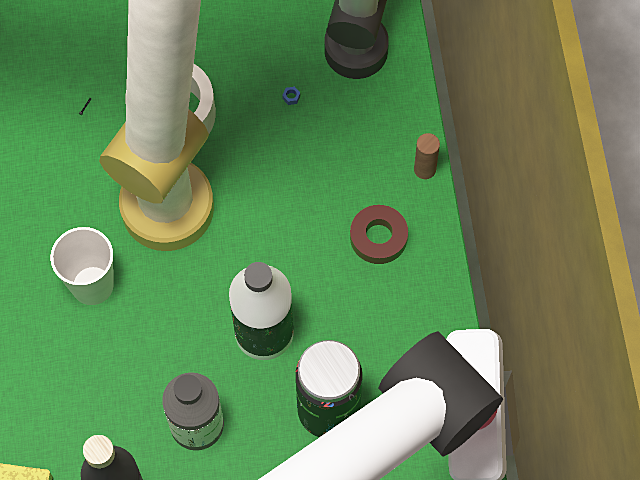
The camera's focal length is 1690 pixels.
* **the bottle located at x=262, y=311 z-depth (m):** 1.84
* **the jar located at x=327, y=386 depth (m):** 1.80
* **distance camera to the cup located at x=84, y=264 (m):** 2.00
